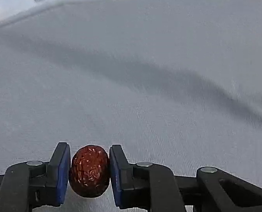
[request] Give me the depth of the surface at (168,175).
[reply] About 9.3 cm.
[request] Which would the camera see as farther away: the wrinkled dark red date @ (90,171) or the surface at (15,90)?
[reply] The surface at (15,90).
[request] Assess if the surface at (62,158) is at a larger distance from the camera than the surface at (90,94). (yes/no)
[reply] No.
